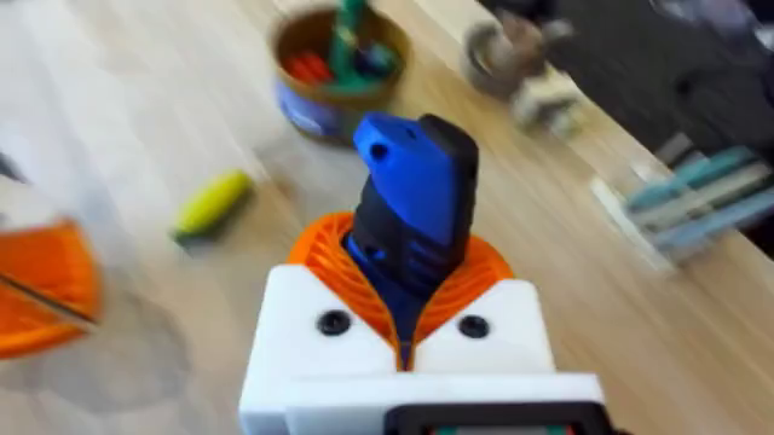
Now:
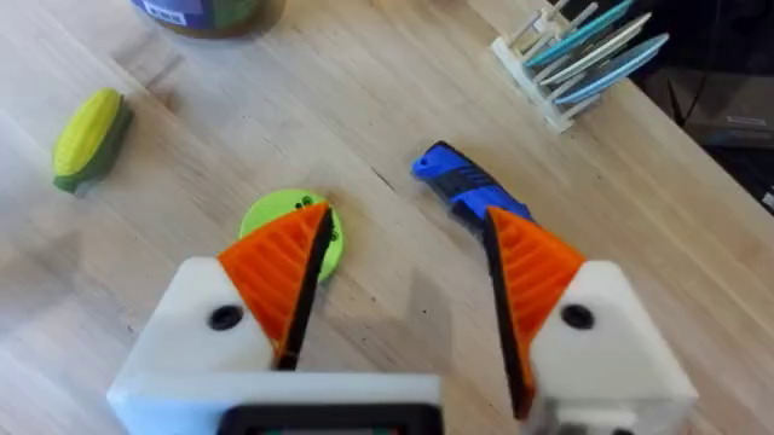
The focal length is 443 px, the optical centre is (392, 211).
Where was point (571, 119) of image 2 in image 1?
[672, 262]
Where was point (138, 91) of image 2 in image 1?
[264, 178]
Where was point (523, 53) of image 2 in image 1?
[622, 194]
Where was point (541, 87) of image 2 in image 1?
[640, 227]
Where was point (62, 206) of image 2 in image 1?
[172, 257]
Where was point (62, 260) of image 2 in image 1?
[158, 307]
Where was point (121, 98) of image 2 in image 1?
[249, 178]
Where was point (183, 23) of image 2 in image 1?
[319, 132]
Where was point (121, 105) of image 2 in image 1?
[247, 184]
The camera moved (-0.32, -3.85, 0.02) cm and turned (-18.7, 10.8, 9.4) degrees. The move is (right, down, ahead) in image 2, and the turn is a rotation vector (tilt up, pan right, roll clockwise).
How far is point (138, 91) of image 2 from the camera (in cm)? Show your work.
Match in image 1: (264, 178)
Lens distortion: small
Corrected for the turn = (264, 178) rotated by (18.7, -10.8, -9.4) degrees = (135, 48)
Parallax in y = 48 - 91 = -43 px
Pixels from centre = 48 - 211 = -163 px
Depth = (focal length * move down - pixels from centre * move ahead) / parallax = (443 * (-3.85) - (-163) * 0.02) / (-43) = (-1705.55 - (-3.26)) / (-43) = -1702.29 / (-43) = 39.6 cm
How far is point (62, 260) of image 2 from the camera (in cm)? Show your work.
Match in image 1: (158, 307)
Lens distortion: small
Corrected for the turn = (158, 307) rotated by (18.7, -10.8, -9.4) degrees = (58, 211)
Parallax in y = 211 - 260 = -49 px
Pixels from centre = 211 - 211 = 0 px
Depth = (focal length * move down - pixels from centre * move ahead) / parallax = (443 * (-3.85) - 0 * 0.02) / (-49) = (-1705.55 - 0) / (-49) = -1705.55 / (-49) = 34.8 cm
